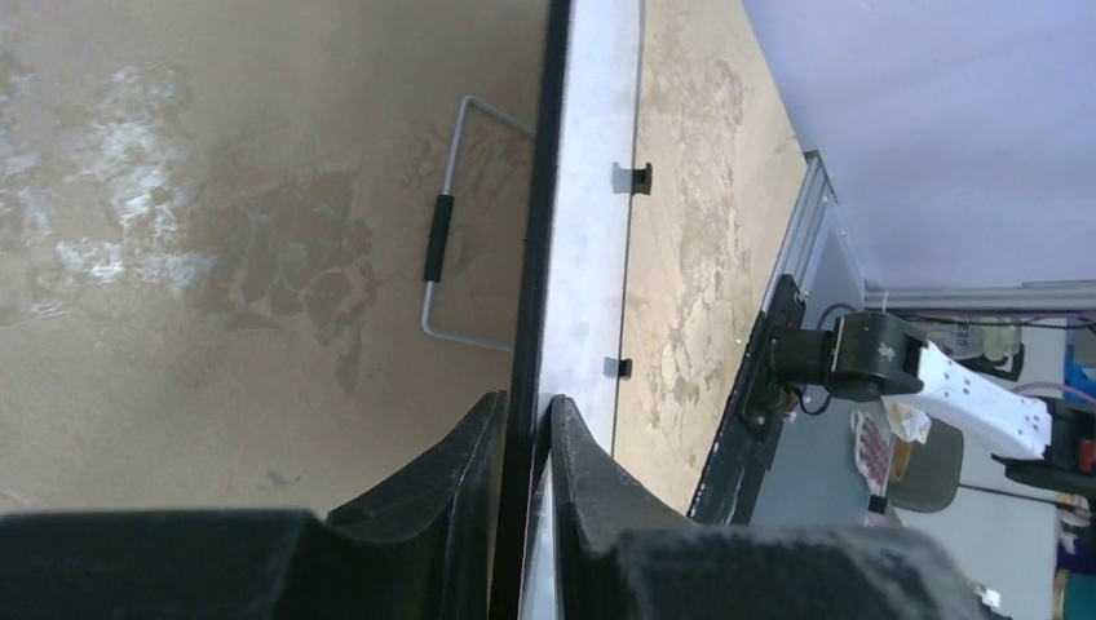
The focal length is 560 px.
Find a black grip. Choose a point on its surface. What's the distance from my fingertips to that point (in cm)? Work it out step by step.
Where the fingertips would meet: pixel (526, 406), depth ≈ 14.8 cm
Black grip: pixel (443, 206), depth ≈ 33.5 cm
Forward = object depth - fingertip depth = 33.5 - 14.8 = 18.7 cm
Right of the fingertips ≈ -6.0 cm
Down from the fingertips ≈ -9.0 cm
Total distance = sqrt(forward^2 + right^2 + down^2) = sqrt(18.7^2 + (-6.0)^2 + (-9.0)^2) = 21.6 cm
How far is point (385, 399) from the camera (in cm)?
31.1
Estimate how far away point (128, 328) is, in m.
0.228
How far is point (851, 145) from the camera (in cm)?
72.6
